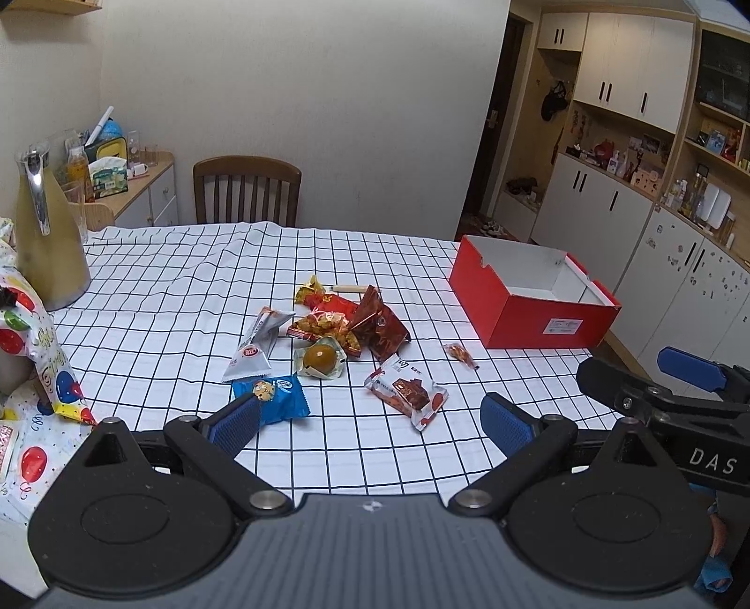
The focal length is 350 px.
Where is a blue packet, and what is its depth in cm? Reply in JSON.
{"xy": [282, 398], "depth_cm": 37.3}
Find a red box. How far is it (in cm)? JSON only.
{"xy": [537, 309], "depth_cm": 51.5}
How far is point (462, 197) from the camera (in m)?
1.569
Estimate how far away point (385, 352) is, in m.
0.484
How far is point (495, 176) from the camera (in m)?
3.132
